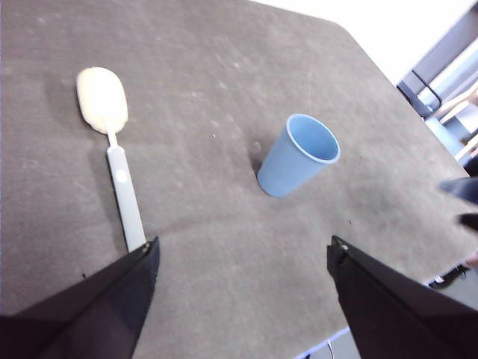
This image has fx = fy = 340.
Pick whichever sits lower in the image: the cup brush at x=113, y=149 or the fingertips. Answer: the fingertips
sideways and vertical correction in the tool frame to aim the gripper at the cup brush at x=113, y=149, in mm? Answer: left by 154mm, down by 35mm
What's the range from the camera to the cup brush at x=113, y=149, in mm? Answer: 398mm
